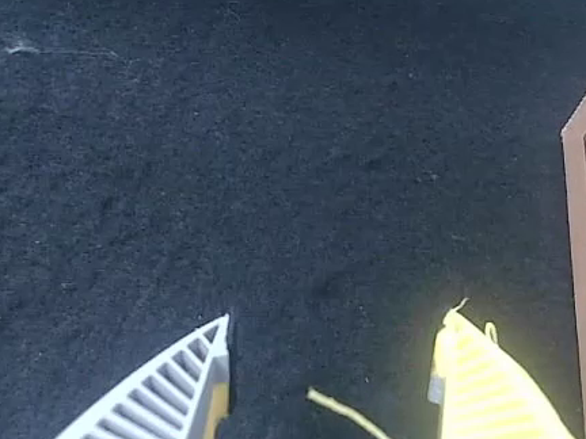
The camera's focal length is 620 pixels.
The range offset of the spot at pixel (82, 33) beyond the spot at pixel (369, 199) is 1.5 in.
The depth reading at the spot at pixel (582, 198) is 8.4 in.
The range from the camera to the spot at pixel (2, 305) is 7.2 in.
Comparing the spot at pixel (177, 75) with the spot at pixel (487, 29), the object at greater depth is the spot at pixel (487, 29).
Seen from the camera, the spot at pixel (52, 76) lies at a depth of 9.6 in.
